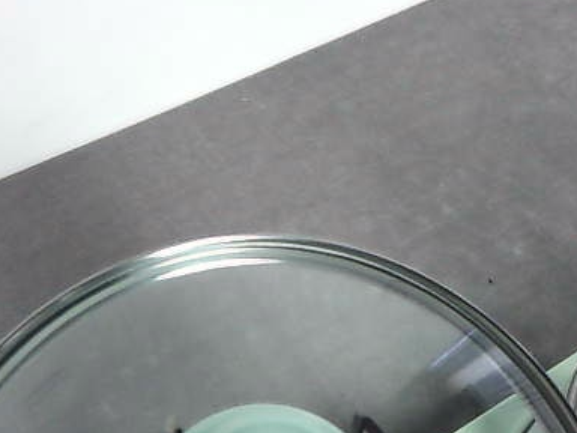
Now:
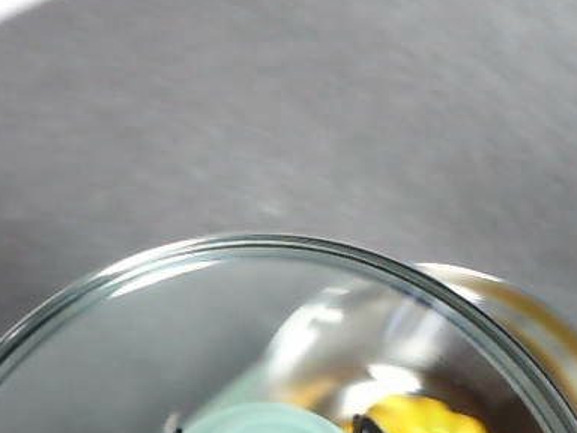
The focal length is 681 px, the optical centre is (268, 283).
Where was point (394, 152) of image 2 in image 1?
out of view
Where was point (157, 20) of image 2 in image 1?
[419, 74]
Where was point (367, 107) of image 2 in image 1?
out of view
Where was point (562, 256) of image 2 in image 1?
out of view
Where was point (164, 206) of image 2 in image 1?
[421, 237]
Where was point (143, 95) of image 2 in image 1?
[405, 139]
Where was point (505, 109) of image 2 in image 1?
out of view
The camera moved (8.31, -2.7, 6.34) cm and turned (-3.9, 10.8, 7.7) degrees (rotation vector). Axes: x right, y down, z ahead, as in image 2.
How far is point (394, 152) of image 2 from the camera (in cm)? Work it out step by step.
In image 1: out of view, so can't triangulate
Depth by eye ≈ 52.8 cm
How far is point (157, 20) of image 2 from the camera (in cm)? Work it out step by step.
In image 1: (419, 74)
Lens distortion: small
Corrected for the turn = (419, 74) rotated by (3.9, -10.8, -7.7) degrees = (258, 17)
Disparity in x = 258 - 157 = 101 px
Pixels from centre = 258 - 268 = -10 px
Depth = (focal length * move right - pixels from centre * move ahead) / disparity = (681 * 8.31 - (-10) * 6.34) / 101 = (5659.11 - (-63.4)) / 101 = 5722.51 / 101 = 56.7 cm
